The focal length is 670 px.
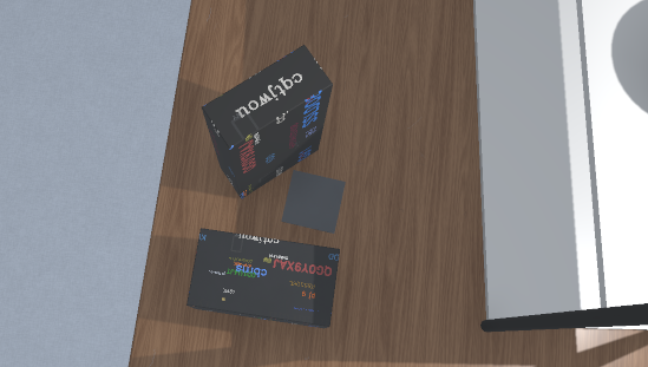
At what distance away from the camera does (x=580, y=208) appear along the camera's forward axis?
0.661 metres

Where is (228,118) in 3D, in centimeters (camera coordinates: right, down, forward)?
(-7.0, -4.7, 48.2)

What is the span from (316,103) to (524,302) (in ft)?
0.946

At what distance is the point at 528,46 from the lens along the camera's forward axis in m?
0.698

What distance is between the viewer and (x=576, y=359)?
2.083 ft

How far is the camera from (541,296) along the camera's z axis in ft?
2.094

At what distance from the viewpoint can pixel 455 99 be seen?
27.04 inches

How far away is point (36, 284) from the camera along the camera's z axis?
59.48 inches

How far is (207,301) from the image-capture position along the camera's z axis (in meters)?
0.553

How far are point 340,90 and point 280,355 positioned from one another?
10.60 inches

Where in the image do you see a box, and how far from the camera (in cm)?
[263,279], 56.1 cm

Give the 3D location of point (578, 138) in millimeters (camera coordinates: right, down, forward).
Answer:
(254, -45, 678)

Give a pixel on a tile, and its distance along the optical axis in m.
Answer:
(313, 202), 0.649 m

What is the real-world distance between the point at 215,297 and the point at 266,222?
11.2 cm

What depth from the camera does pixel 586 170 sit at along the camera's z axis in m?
0.671
